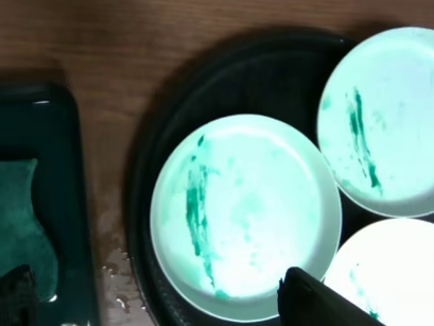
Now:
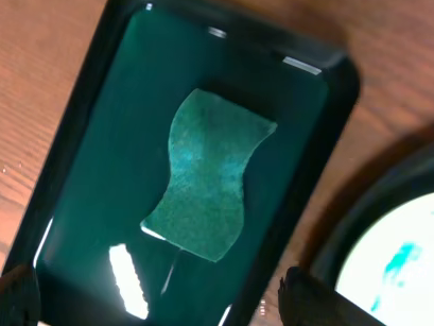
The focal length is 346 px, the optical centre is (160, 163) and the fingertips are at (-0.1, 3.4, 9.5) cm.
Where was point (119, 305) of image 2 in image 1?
out of view
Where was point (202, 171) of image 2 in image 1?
out of view
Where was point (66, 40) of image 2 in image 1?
out of view
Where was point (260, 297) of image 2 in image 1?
[98, 304]
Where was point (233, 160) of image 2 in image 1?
[15, 207]
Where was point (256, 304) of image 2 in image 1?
[99, 312]
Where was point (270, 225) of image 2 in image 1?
[84, 239]
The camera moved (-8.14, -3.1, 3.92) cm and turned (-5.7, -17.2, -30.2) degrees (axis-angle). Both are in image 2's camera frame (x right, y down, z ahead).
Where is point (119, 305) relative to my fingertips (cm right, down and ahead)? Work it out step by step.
In image 1: out of view, so can't triangulate
Estimated depth ≈ 29.5 cm
Right of the camera = (x − centre x) × depth / focal length = (119 − 160) × 29.5 / 346 = -3.5 cm
Down from the camera = (y − centre y) × depth / focal length = (305 − 163) × 29.5 / 346 = 12.1 cm
Offset = (right, down, depth) − fingertips = (-3.5, 12.1, 29.5) − (-0.1, 3.4, 9.5) = (-3.4, 8.7, 20.0) cm
Between the fingers? no
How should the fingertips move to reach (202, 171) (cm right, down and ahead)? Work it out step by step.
In image 1: out of view, so can't triangulate
Estimated depth ≈ 25.5 cm
Right of the camera = (x − centre x) × depth / focal length = (202 − 160) × 25.5 / 346 = 3.1 cm
Down from the camera = (y − centre y) × depth / focal length = (171 − 163) × 25.5 / 346 = 0.6 cm
Offset = (right, down, depth) − fingertips = (3.1, 0.6, 25.5) − (-0.1, 3.4, 9.5) = (3.2, -2.8, 16.0) cm
Between the fingers? no
